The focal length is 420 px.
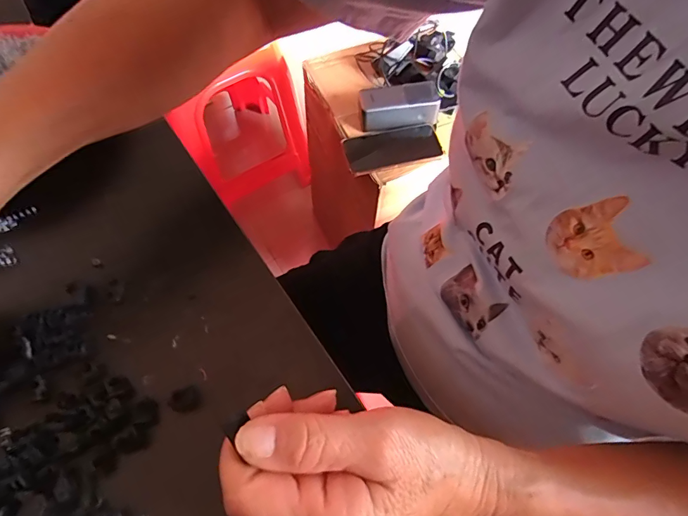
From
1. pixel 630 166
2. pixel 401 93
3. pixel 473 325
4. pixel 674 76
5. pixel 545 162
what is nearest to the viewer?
pixel 674 76

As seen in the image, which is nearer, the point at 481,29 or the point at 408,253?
the point at 481,29

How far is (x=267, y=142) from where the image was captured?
133.3 centimetres

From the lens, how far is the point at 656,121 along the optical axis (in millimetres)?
184

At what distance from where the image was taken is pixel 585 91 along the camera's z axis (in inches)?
8.06

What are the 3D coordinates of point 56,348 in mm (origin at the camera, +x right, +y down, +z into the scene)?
(-178, 56, 261)

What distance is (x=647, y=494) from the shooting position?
0.21 meters

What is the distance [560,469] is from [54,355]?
29.6 centimetres

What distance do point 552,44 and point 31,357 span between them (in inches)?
13.51

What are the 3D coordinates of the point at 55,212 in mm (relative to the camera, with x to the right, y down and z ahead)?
(-223, -35, 326)

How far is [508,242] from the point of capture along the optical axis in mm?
262

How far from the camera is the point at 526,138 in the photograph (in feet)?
0.77

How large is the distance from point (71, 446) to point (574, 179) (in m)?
0.31

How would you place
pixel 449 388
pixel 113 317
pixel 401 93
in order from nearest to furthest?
pixel 113 317 → pixel 449 388 → pixel 401 93

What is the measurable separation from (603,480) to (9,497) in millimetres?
307

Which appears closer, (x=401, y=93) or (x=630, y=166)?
(x=630, y=166)

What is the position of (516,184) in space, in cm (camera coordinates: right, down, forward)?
(10.0, -4.3, 24.5)

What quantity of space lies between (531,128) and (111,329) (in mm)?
282

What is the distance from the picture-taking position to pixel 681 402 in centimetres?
20.4

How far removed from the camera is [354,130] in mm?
722

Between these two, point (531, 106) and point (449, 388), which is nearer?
point (531, 106)

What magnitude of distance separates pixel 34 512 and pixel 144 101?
23.1 cm

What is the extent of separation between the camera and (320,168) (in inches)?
36.00
